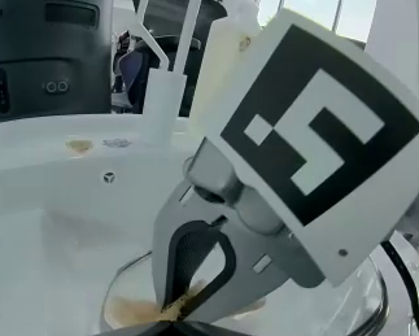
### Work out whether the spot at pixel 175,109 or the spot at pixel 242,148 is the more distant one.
I'd go with the spot at pixel 175,109.

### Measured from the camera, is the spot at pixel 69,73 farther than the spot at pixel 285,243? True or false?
True

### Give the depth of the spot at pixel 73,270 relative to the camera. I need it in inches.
Estimated at 7.1 in.

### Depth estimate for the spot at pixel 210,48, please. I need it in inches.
Approximately 13.3 in.

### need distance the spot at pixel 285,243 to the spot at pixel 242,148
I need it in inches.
Estimated: 2.5 in.

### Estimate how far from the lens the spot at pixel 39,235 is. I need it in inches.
It's roughly 5.9 in from the lens.

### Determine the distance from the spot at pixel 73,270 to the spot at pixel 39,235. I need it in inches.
Around 2.6 in, point to point.

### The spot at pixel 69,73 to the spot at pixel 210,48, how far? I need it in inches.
About 12.0 in apart.

